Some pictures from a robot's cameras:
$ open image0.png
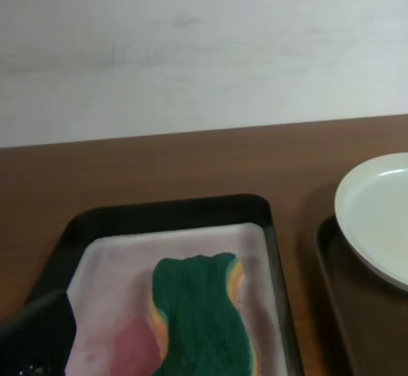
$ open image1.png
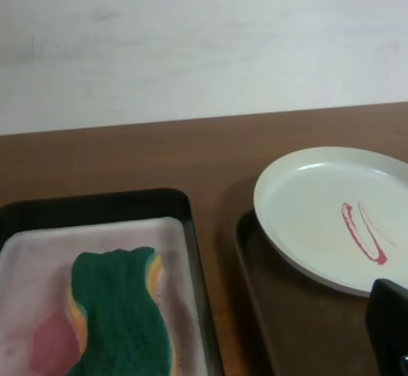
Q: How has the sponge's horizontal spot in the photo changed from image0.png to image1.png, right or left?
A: left
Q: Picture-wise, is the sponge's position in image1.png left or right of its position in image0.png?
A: left
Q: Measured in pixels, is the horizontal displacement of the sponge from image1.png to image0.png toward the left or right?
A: right
